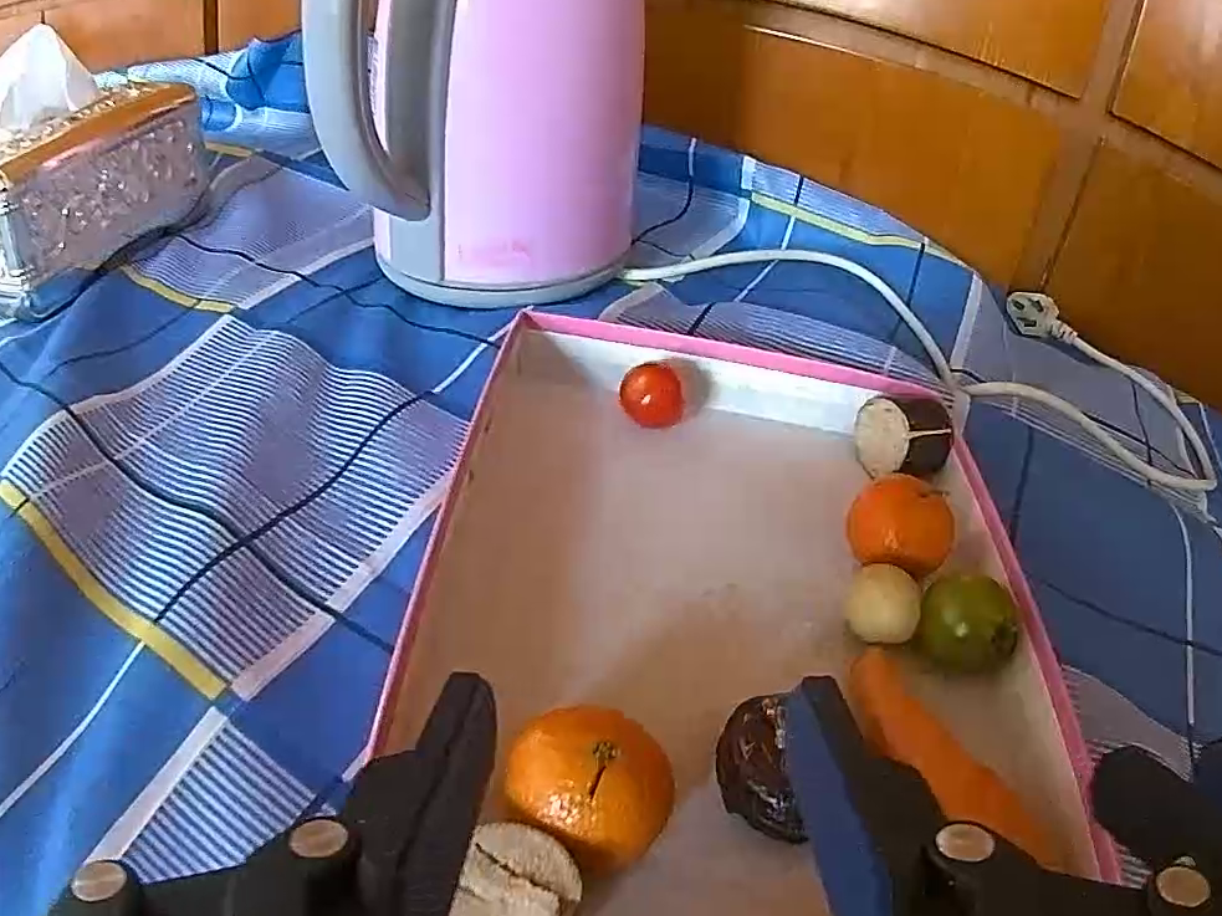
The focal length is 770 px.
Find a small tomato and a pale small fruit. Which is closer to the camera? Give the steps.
Small tomato: at (652, 393), depth: about 29.2 cm
Pale small fruit: at (884, 604), depth: about 22.8 cm
Depths: 22.8 < 29.2
Closer: pale small fruit
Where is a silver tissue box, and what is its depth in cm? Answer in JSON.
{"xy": [67, 198], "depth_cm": 31.6}
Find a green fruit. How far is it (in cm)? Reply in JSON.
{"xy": [969, 623], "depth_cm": 21.9}
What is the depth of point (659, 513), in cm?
26.7
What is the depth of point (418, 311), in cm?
35.7
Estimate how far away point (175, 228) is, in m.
0.407
